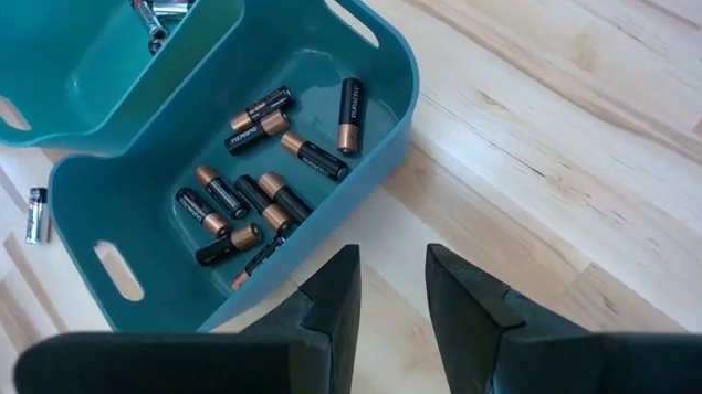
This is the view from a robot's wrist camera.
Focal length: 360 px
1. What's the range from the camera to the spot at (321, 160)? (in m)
about 0.238 m
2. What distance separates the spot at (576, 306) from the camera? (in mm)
about 195 mm
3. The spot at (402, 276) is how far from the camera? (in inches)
about 8.8 in
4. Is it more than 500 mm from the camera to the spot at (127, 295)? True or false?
false
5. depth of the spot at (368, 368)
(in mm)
about 222 mm
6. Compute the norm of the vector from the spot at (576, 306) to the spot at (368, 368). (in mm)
about 125 mm
